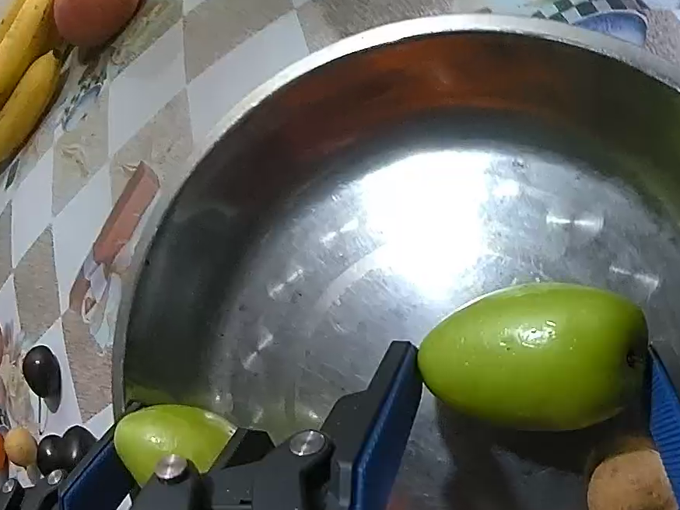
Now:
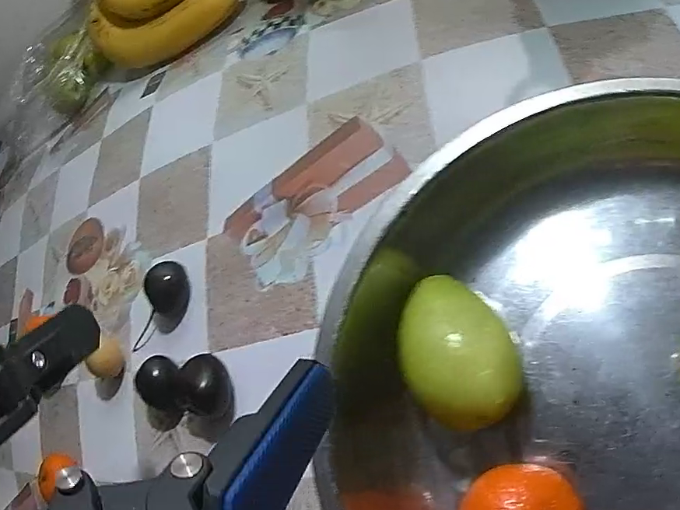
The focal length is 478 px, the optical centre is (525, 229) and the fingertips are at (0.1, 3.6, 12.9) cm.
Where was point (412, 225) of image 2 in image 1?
[175, 265]
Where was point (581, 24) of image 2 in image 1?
out of view
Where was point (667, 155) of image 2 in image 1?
[420, 112]
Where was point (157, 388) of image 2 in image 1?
[52, 466]
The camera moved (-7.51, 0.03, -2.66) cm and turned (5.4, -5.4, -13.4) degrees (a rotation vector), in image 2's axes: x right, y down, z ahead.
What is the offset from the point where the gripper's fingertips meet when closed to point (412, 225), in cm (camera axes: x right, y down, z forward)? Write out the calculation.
Match in image 1: (175, 265)
Lens distortion: too large to triangulate
Depth ≈ 16.8 cm
Right of the camera = (x - centre x) × depth / focal length = (412 - 525) × 16.8 / 478 = -4.0 cm
Down from the camera = (y - centre y) × depth / focal length = (225 - 229) × 16.8 / 478 = -0.1 cm
From the fingertips = (right, down, depth) - fingertips = (-4.0, -0.1, 16.8) - (0.1, 3.6, 12.9) = (-4.1, -3.7, 3.9) cm
Between the fingers? no
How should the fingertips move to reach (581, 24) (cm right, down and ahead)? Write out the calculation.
Match in image 1: out of view, so can't triangulate
Depth ≈ 23.1 cm
Right of the camera ≈ 2.9 cm
Down from the camera ≈ -10.7 cm
From the fingertips = (right, down, depth) - fingertips = (2.9, -10.7, 23.1) - (0.1, 3.6, 12.9) = (2.8, -14.3, 10.2) cm
Between the fingers? no
